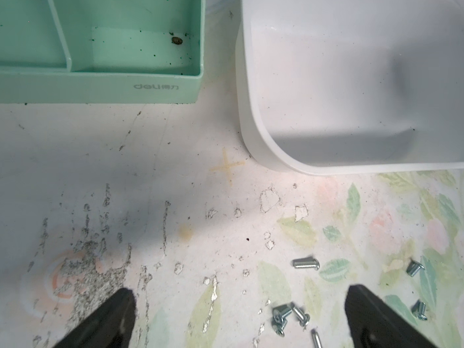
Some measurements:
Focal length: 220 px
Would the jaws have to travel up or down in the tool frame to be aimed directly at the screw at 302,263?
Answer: down
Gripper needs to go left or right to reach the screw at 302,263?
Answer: right
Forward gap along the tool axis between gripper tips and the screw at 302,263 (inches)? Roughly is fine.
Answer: 3
